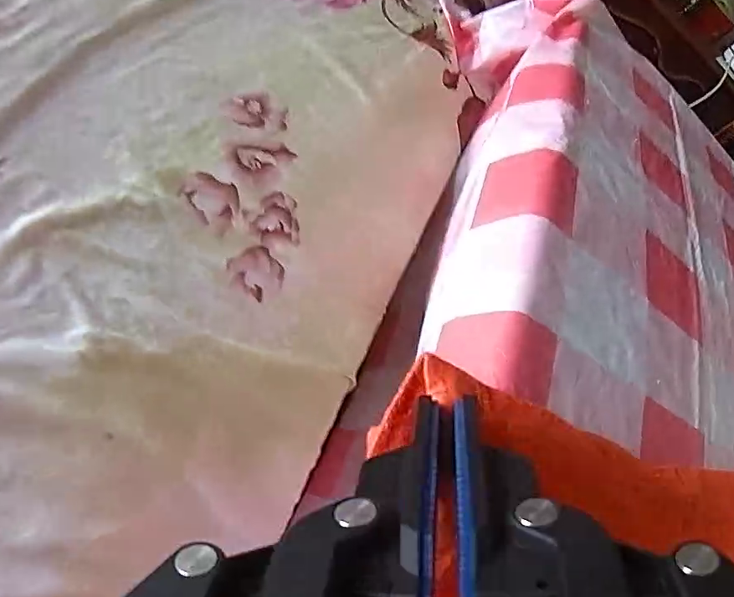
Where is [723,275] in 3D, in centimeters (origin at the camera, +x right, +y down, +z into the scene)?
(24.6, -1.5, 30.1)

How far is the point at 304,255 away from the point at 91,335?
13.1 centimetres

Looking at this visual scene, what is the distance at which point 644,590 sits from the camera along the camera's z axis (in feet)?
0.199

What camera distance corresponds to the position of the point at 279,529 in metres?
0.243

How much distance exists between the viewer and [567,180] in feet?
0.779

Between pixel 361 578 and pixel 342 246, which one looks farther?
pixel 342 246

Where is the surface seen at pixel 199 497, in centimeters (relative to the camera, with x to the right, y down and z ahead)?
(-8.1, 9.2, 22.3)

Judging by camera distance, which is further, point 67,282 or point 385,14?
point 385,14

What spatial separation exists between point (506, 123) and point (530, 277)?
0.126m

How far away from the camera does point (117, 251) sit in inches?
9.70

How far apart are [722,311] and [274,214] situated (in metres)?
0.288

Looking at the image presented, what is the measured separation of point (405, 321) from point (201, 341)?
15.0cm

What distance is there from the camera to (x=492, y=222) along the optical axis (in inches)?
8.78

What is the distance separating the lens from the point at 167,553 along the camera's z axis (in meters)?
0.203

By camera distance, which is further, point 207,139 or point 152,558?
point 207,139

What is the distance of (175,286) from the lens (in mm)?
256

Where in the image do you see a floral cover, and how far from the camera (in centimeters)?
[75,152], 25.2 centimeters

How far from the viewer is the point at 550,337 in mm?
188

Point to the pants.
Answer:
(703, 529)
